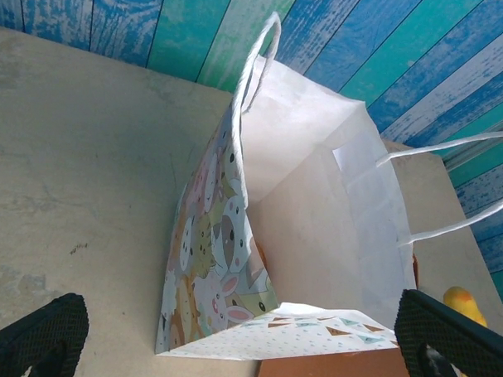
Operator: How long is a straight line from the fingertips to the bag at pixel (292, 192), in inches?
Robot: 12.1 in
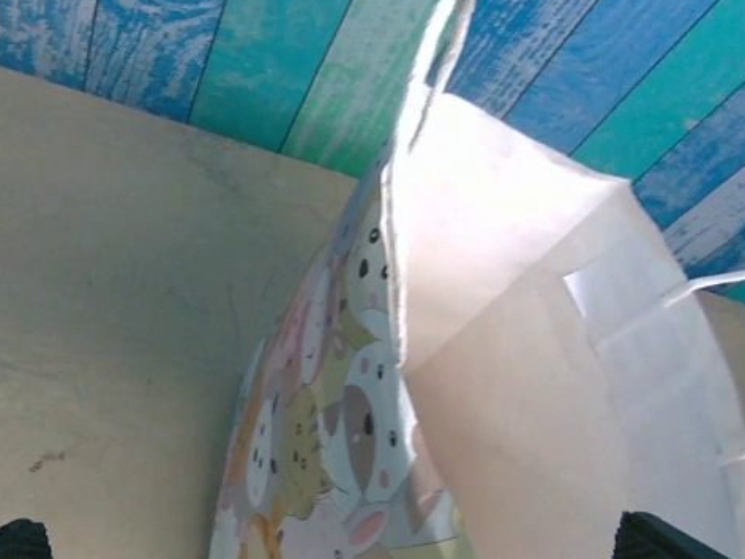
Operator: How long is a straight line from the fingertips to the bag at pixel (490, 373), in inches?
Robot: 11.1 in
